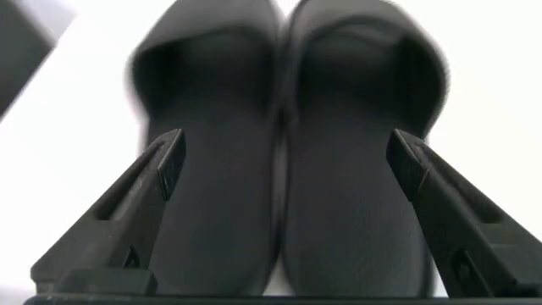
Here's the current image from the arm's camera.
I want to know how far the surface at (442, 144) is from the camera. Reply in plain English.
198 millimetres, roughly.

In this picture, how far from the camera is the surface at (121, 79)? Reply in plain English.
Close to 246 millimetres.

How far back from the lens is the surface at (485, 187)? Reply in plain English.
I'd say 183 millimetres.

How far is the surface at (367, 97) from me, looking through this camera? Reply in plain English.
Roughly 222 millimetres from the viewpoint.

